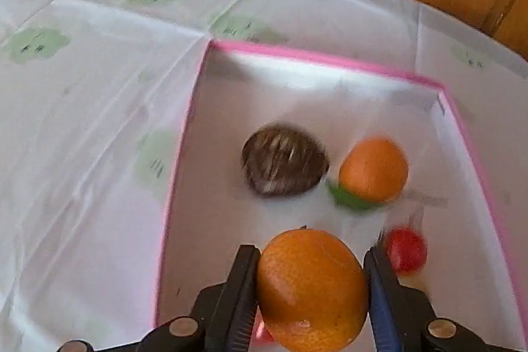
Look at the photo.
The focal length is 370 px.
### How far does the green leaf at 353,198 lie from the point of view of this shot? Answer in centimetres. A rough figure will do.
21

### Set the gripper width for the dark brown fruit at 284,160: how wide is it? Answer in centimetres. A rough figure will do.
5

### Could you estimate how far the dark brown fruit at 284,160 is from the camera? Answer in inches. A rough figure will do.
8

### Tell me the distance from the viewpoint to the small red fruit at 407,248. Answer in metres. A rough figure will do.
0.19

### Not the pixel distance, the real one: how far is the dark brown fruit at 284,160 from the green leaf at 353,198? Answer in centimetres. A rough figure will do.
4

